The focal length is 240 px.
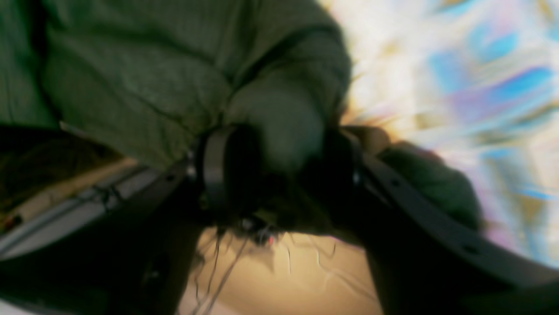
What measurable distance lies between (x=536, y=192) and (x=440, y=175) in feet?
0.12

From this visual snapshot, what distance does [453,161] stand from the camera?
0.10 m

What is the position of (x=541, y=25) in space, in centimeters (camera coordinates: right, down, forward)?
(8.0, -4.1, 7.1)

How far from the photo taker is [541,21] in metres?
0.07

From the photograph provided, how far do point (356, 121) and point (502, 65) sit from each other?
0.164ft

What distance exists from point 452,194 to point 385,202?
4.2cm

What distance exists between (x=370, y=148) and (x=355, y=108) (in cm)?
1.7

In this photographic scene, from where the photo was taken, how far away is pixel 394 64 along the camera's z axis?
92 millimetres

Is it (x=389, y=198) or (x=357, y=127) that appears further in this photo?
(x=357, y=127)

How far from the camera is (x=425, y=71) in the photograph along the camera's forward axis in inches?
3.50

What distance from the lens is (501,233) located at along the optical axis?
9.9 cm

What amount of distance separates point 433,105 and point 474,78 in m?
0.01

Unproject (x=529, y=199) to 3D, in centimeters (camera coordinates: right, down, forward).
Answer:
(9.9, 1.7, 9.3)

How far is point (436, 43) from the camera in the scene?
0.08 m

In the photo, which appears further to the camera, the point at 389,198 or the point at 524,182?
the point at 524,182

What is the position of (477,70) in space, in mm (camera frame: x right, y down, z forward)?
(69, -30, 83)

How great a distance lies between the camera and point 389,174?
8.0 cm

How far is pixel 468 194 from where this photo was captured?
0.305ft

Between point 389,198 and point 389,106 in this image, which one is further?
point 389,106

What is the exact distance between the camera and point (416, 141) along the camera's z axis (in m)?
0.10
